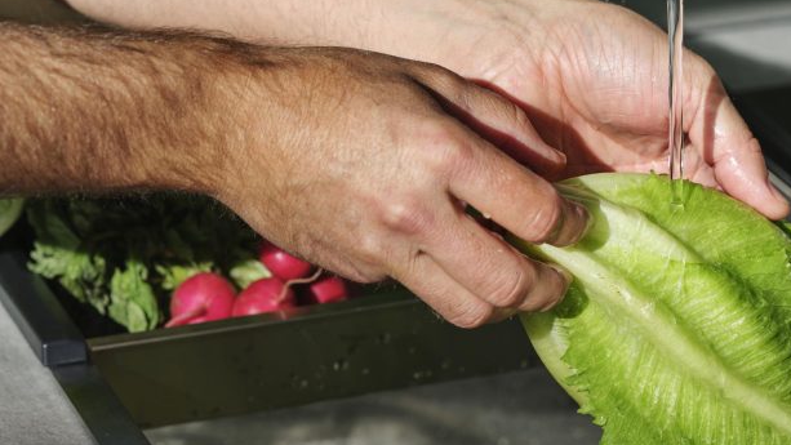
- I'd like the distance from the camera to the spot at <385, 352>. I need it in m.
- 1.92 m.
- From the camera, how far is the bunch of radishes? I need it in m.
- 1.93 m.
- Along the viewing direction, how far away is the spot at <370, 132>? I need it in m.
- 1.70 m.
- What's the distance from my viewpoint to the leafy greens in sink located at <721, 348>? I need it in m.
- 1.76 m.
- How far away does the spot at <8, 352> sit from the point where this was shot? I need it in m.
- 1.84 m.
